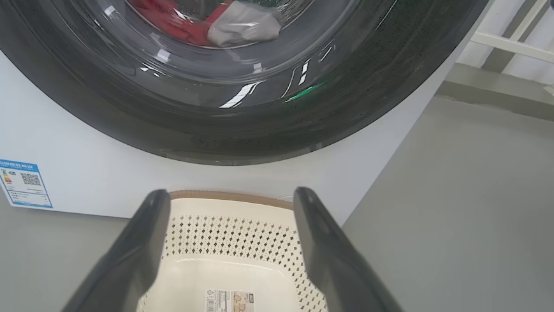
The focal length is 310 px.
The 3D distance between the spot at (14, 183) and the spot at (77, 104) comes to 0.254m.
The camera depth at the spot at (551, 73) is 1.636m.
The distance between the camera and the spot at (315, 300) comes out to 0.492m.
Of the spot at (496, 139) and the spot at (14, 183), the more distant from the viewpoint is the spot at (496, 139).
